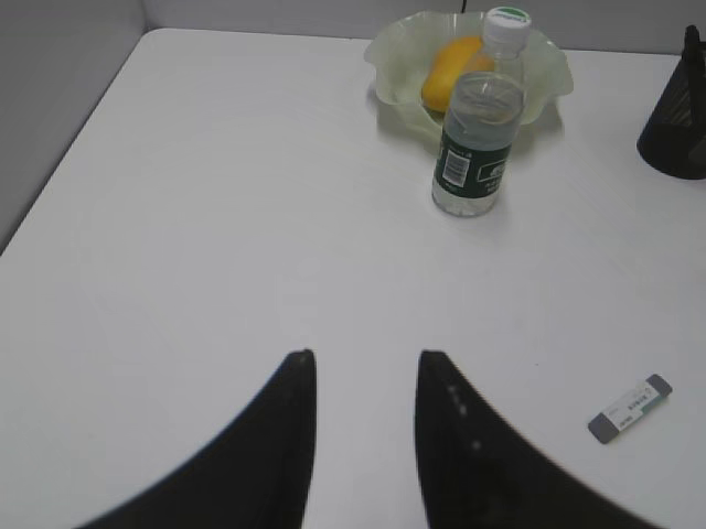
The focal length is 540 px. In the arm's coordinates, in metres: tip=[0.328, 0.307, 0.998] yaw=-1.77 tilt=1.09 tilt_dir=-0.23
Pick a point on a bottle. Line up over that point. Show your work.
Bottle: at (477, 144)
Going straight down, the gripper lands: below the picture
Offset right in the picture ≈ 0.102 m
Offset up in the picture ≈ 0.288 m
Picture right, in the arm's axes = (cos(yaw), sin(yaw)) = (cos(-1.77), sin(-1.77)) = (-0.198, -0.980)
Picture up, in the arm's axes = (-sin(yaw), cos(yaw)) = (0.980, -0.198)
Move = offset right · picture right + offset up · picture up = 0.102 · (-0.198, -0.980) + 0.288 · (0.980, -0.198) = (0.262, -0.157) m
Goal = tip + move = (0.328, 0.307) + (0.262, -0.157) = (0.590, 0.150) m
Distance to move = √(0.262² + (-0.157)²) = 0.305 m
Lined up to begin with (within 0.02 m)? 0.305 ≥ 0.02, so no
